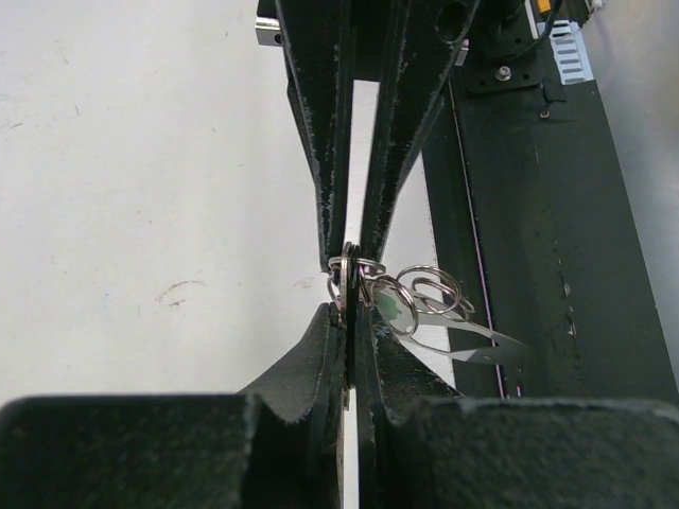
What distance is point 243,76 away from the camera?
0.46 m

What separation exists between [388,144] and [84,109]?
0.46m

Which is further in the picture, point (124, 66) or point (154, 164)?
point (124, 66)

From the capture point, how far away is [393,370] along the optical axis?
88 mm

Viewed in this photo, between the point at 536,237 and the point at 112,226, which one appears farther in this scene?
the point at 112,226

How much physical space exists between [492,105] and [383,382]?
0.39m

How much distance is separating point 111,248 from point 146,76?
0.603ft

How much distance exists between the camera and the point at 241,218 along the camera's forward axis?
0.42 meters

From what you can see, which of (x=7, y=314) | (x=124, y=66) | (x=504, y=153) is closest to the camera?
(x=504, y=153)

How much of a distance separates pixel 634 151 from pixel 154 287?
43.8 cm

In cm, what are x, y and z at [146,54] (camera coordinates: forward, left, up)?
(49.0, 20.1, 20.9)

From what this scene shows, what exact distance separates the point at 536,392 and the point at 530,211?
0.15 meters

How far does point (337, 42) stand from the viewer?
0.12 meters

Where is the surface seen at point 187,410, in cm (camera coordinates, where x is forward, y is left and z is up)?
(3.4, 1.1, -1.1)

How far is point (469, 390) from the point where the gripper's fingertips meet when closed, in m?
0.24

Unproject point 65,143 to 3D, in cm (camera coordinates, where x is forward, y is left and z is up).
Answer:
(47.4, 27.6, 11.1)

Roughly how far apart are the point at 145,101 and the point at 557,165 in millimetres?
400

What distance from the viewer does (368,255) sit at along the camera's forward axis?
145mm

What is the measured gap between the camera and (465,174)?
0.40m

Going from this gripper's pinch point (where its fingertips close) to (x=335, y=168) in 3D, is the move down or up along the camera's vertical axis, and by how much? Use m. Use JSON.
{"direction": "up", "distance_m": 0.045}

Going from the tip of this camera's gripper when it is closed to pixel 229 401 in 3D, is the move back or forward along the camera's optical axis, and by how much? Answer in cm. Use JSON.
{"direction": "back", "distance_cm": 11.5}

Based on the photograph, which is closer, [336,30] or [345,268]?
[336,30]

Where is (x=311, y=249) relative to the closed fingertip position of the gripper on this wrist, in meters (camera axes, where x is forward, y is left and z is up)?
(0.256, 0.030, 0.024)

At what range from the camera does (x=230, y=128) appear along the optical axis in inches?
17.70

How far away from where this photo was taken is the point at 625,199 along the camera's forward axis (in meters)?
0.37

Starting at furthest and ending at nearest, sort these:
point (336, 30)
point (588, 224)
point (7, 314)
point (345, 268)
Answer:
point (7, 314), point (588, 224), point (345, 268), point (336, 30)

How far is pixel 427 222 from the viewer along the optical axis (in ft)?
1.30
